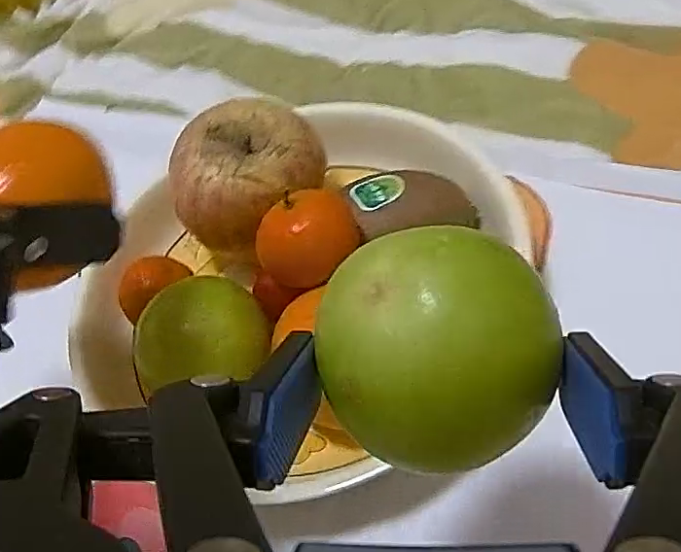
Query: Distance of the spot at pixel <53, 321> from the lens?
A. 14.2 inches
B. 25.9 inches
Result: A. 14.2 inches
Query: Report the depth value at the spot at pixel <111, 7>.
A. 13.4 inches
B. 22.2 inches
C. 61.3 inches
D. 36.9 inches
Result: D. 36.9 inches
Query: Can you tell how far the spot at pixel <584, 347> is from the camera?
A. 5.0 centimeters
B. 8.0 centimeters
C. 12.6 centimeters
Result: C. 12.6 centimeters
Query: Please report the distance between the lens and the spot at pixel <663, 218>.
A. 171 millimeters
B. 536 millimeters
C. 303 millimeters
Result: C. 303 millimeters
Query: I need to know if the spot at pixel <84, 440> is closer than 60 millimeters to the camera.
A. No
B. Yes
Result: A. No
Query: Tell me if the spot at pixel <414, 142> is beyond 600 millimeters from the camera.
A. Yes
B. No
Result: B. No
